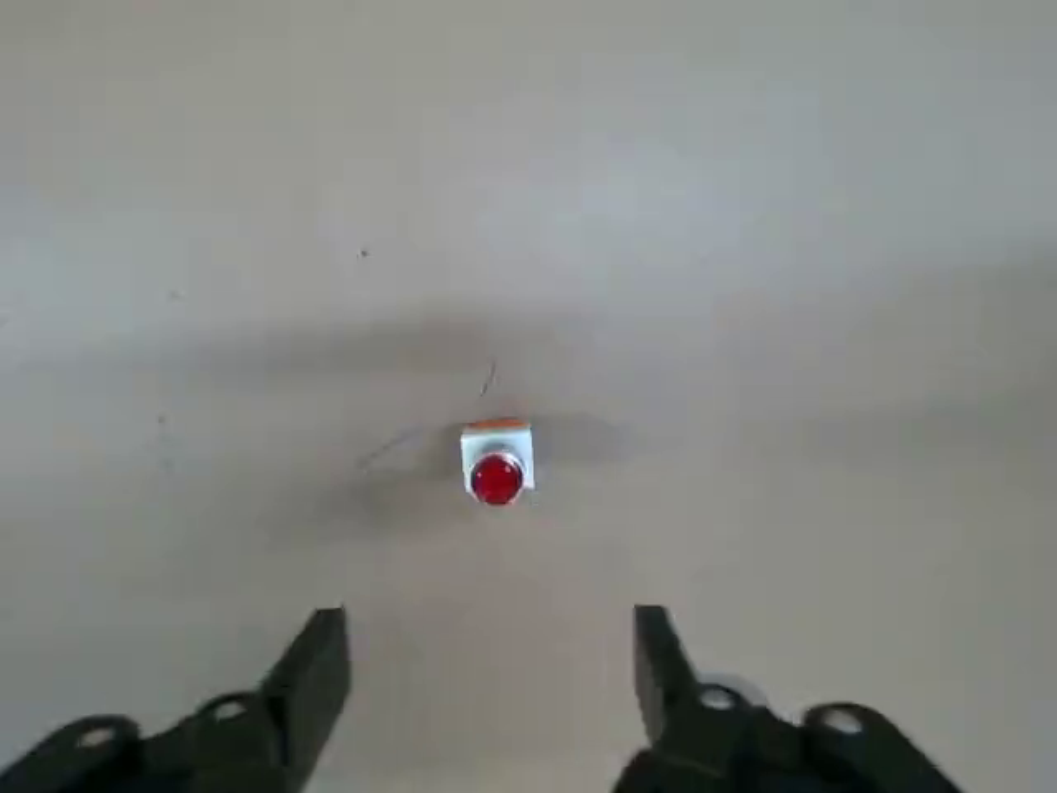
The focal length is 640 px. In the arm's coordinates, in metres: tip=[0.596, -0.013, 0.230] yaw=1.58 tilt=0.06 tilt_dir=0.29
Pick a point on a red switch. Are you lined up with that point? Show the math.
Red switch: pixel (499, 478)
Going straight down, the gripper lands at: (508, 456)
Gap right in the picture ~ -0.004 m
Gap up in the picture ~ -0.009 m
Picture right, in the arm's axes = (cos(yaw), sin(yaw)) = (cos(1.58), sin(1.58)) = (-0.009, 1.000)
Picture up, in the arm's axes = (-sin(yaw), cos(yaw)) = (-1.000, -0.009)
Move = gap right * picture right + gap up * picture up = -0.004 * (-0.009, 1.000) + (-0.009) * (-1.000, -0.009) = (0.009, -0.004) m
Goal = tip + move = (0.596, -0.013) + (0.009, -0.004) = (0.605, -0.017) m
Length of the move = sqrt(0.009**2 + (-0.004)**2) = 0.010 m
Lined up (within 0.02 m)? 0.010 < 0.02, so yes
